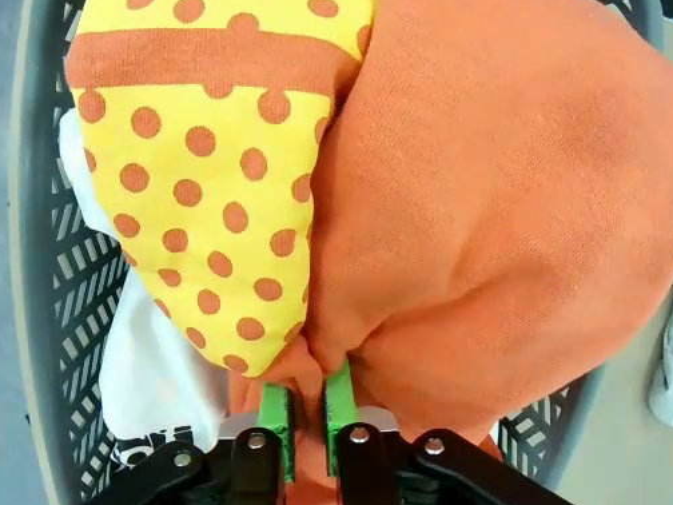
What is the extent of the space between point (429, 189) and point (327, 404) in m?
0.058

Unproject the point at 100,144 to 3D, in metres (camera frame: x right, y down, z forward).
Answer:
(-0.051, -0.023, 0.094)

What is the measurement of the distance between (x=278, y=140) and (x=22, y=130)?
9.5 centimetres

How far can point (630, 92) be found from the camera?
0.315 ft

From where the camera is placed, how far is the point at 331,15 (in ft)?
0.314

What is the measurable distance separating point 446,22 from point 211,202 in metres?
0.066

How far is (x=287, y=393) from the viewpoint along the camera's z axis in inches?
4.74

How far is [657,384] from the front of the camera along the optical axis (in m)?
0.335

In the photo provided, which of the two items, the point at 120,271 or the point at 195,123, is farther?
the point at 120,271

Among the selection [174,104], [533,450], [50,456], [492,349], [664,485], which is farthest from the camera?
[664,485]

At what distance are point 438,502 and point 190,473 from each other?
2.14 inches

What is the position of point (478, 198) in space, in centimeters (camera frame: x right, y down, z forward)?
(3.2, -1.2, 10.5)

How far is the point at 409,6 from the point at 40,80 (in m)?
0.115

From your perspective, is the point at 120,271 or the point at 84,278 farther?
the point at 120,271

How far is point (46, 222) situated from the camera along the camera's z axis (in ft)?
0.471

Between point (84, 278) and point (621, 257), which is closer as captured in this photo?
point (621, 257)

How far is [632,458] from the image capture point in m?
0.372

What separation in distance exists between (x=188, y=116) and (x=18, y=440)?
1.639m

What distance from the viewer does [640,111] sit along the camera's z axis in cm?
9.7

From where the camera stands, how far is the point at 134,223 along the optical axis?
4.07 inches

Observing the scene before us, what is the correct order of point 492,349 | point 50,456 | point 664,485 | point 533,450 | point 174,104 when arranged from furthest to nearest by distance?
point 664,485 > point 533,450 > point 50,456 > point 492,349 > point 174,104

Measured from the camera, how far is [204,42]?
0.295ft

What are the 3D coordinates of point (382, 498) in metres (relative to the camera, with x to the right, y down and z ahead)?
(0.009, 0.046, 0.082)
